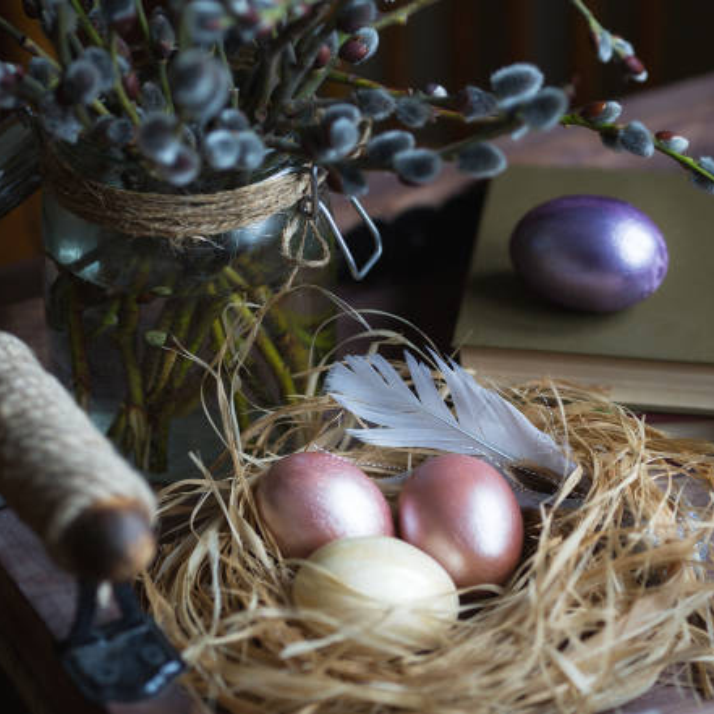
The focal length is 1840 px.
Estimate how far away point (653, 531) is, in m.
0.61
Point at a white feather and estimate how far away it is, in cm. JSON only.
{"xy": [436, 418], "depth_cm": 65.6}
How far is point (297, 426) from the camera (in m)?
0.68
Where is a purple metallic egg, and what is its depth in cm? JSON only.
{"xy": [590, 253], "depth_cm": 71.7}
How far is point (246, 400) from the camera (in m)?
0.67
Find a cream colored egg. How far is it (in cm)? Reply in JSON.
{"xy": [379, 590], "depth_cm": 57.2}
